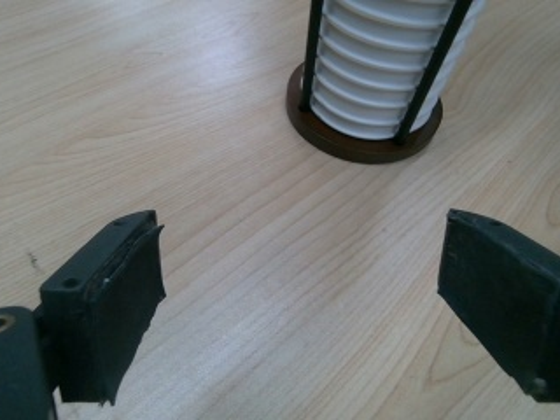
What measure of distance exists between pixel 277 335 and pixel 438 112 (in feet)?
0.604

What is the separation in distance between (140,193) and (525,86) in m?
0.299

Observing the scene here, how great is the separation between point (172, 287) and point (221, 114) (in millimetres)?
128

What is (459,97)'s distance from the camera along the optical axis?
291 millimetres

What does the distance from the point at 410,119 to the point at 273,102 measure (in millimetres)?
96

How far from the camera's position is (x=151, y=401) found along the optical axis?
0.524 feet

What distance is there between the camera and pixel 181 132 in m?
0.248

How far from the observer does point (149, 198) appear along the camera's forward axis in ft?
0.711

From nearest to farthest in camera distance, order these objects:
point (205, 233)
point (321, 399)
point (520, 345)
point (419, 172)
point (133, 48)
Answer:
point (520, 345), point (321, 399), point (205, 233), point (419, 172), point (133, 48)

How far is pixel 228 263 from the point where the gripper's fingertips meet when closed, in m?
0.093

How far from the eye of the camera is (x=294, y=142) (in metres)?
0.251

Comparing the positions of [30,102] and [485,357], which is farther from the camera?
[30,102]

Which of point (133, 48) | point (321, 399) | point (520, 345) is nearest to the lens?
point (520, 345)

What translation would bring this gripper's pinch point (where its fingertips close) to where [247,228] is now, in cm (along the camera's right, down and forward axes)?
(-2.2, 0.3, 9.8)

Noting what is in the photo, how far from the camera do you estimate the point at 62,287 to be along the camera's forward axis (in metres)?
0.062

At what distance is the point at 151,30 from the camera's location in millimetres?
310

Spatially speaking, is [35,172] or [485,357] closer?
[485,357]

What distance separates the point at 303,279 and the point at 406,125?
11.0 centimetres

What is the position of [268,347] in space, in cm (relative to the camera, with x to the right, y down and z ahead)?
(-0.6, 6.4, 17.6)

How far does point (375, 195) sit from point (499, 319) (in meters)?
0.154

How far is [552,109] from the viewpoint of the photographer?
0.290m

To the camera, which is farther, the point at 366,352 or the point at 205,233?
the point at 205,233

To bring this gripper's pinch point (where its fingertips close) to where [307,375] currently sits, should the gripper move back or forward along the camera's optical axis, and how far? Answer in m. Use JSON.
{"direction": "forward", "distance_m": 0.057}

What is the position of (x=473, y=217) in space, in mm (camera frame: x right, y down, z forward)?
(46, 2, 93)

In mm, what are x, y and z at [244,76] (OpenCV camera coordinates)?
(-27, -101, 285)

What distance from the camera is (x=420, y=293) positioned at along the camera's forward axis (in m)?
0.198

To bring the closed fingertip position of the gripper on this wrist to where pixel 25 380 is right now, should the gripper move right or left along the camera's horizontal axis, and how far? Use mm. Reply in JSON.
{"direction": "left", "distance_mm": 38}
